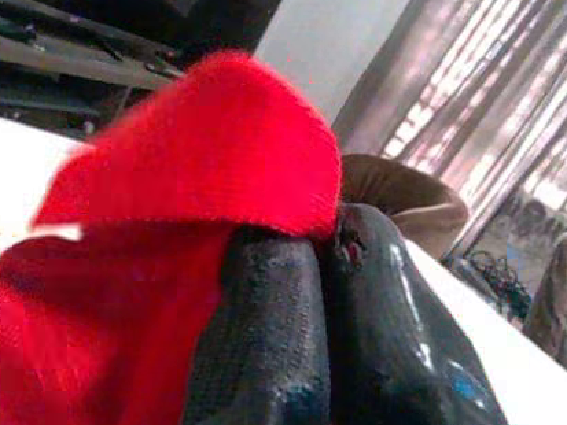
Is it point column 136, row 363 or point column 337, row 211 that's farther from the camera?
point column 136, row 363
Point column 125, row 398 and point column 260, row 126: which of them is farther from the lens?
point column 125, row 398
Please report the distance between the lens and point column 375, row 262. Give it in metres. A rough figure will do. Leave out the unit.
0.07
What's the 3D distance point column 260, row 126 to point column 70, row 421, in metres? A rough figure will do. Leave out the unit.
0.08
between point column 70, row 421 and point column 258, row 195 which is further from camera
point column 70, row 421
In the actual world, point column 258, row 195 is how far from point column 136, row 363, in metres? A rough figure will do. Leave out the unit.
0.06
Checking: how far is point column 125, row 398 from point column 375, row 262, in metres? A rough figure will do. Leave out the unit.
0.07
